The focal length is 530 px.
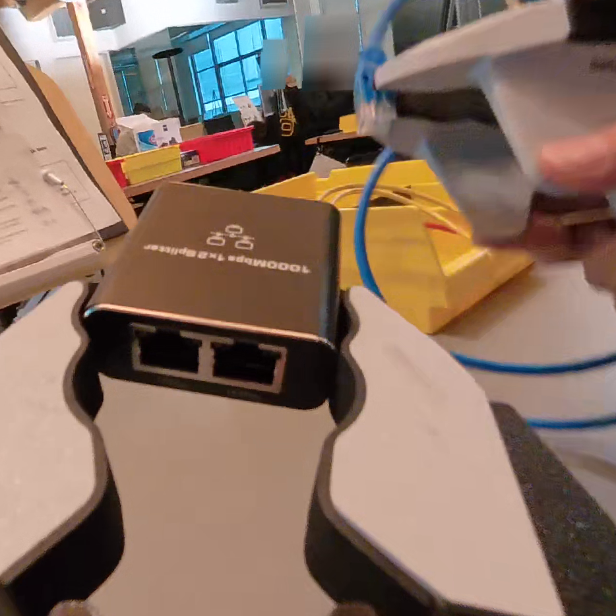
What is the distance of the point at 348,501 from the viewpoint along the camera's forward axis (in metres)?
0.073

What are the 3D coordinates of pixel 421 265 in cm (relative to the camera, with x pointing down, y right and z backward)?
(-2.9, 7.5, -40.0)

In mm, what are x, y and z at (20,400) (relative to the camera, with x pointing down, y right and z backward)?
(15, -48, -81)

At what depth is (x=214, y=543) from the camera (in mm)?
242

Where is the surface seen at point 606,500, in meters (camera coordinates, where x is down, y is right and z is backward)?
(0.082, 0.122, -0.246)

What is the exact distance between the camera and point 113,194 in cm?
52.7

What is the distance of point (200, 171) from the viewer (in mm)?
2115

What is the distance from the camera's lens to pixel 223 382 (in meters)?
0.112

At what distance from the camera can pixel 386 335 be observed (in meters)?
0.110

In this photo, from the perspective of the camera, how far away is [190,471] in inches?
11.75

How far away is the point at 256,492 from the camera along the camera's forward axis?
10.82 inches

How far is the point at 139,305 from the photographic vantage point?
10.5 centimetres
